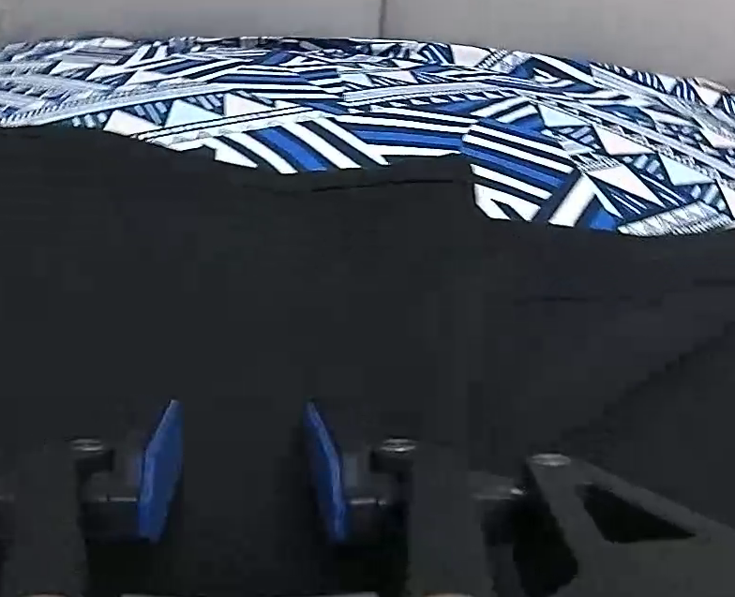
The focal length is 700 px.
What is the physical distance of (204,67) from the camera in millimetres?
409

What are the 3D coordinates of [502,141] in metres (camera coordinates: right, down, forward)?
(0.066, -0.074, 0.326)

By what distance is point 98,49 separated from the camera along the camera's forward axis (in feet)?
1.472

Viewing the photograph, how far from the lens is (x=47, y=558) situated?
0.209 feet

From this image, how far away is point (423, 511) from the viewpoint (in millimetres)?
81

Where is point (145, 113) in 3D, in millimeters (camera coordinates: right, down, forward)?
(-112, -94, 335)

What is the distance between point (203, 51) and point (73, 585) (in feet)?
1.454

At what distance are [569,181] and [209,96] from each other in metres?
0.195

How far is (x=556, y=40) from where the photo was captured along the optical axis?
1.559ft

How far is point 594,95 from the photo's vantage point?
413mm

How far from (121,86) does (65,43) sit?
13.7 cm

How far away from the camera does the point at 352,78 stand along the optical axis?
39.0 centimetres

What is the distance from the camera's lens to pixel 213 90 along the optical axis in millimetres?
369

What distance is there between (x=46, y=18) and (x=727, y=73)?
533 mm

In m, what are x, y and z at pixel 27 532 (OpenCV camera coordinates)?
(-0.036, 0.027, 0.068)

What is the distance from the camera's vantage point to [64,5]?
1.531 feet
